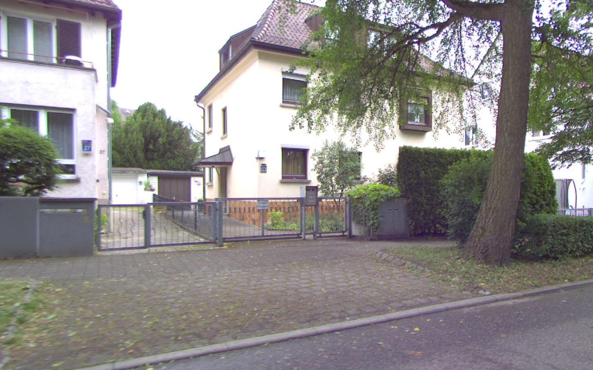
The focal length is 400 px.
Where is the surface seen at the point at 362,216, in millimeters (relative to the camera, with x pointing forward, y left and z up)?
(11925, -1980, -927)

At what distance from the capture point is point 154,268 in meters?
7.10

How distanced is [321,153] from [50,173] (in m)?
9.01

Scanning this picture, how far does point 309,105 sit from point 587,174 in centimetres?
1822

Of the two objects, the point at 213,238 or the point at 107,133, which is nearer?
the point at 213,238

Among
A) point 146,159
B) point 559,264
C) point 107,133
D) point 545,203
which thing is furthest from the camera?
point 146,159

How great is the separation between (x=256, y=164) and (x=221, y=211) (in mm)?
4894

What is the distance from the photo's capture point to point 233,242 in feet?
33.8

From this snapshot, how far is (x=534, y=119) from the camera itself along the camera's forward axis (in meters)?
11.3

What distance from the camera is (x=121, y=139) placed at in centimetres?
3564

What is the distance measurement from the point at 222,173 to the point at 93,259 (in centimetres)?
1257

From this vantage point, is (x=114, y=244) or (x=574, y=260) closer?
(x=574, y=260)

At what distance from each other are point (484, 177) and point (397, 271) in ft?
8.41

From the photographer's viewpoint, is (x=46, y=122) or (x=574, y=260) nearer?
(x=574, y=260)

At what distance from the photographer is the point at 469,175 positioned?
8.29m

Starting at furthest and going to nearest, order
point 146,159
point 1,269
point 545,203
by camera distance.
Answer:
point 146,159 → point 545,203 → point 1,269

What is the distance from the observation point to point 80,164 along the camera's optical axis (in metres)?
11.9

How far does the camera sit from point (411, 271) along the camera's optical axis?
682cm

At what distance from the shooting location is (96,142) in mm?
13330

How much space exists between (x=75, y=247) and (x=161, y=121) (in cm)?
3087

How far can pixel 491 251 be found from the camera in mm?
6821

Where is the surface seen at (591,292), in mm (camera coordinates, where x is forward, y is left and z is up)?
(6135, -4803, -1673)

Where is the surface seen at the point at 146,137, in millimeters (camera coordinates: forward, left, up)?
(37071, 13304, 4096)
